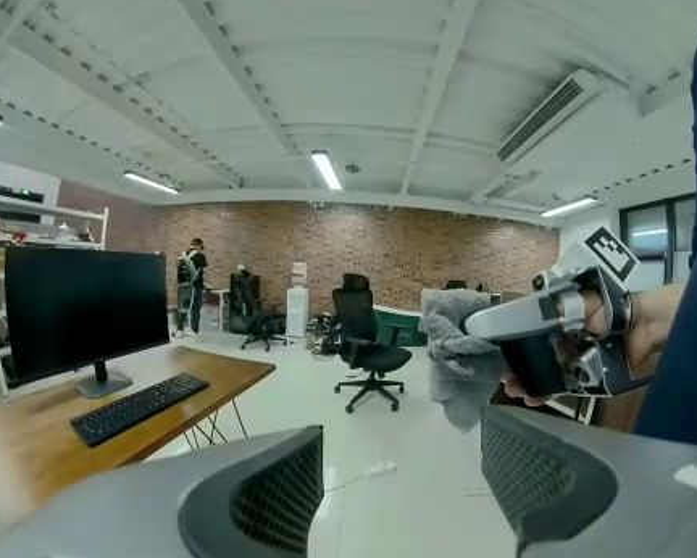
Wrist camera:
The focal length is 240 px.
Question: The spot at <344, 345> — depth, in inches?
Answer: around 80.4 in

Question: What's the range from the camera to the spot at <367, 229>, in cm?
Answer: around 446.8 cm

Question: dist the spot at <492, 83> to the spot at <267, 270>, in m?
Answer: around 4.337 m

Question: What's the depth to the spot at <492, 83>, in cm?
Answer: around 156.8 cm

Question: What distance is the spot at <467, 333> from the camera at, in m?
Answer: around 0.168 m

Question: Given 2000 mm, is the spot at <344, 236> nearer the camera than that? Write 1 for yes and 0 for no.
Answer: 0

